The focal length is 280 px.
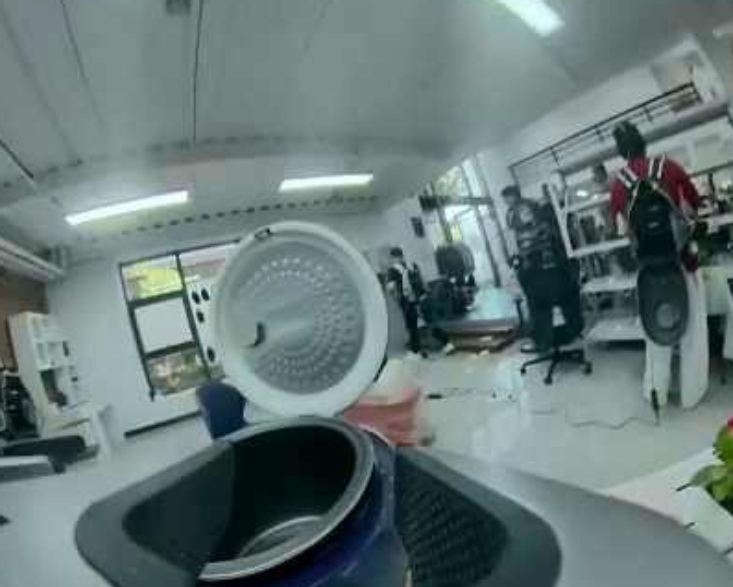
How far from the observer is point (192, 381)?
3.51 m

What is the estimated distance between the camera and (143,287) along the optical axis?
10.734 ft

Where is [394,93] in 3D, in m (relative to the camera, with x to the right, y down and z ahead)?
(0.315, -1.862, 2.334)

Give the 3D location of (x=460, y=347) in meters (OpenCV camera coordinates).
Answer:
(1.311, 0.736, 3.800)

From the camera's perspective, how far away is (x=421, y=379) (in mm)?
3100

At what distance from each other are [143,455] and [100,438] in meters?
0.62

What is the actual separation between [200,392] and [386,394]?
1233mm

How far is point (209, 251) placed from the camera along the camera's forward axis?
3.83m

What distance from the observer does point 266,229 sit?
0.36 meters

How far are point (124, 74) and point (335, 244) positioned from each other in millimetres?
2082

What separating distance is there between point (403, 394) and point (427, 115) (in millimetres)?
2898

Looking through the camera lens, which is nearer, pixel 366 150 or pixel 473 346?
pixel 366 150

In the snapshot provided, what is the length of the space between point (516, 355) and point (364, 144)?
2980 millimetres

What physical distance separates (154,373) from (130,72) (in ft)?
12.18

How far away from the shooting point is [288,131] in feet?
8.21

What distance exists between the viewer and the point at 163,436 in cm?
271.3

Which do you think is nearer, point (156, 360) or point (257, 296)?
point (257, 296)

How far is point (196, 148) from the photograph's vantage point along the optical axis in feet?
7.00

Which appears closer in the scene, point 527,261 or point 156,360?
point 527,261

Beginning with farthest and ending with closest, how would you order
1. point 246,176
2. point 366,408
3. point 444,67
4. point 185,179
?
point 246,176 → point 185,179 → point 444,67 → point 366,408

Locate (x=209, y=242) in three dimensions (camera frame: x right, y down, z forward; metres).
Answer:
(-2.352, -0.804, 3.770)

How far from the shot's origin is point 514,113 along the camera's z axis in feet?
9.60

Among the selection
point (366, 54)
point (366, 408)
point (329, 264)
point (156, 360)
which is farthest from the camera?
point (156, 360)
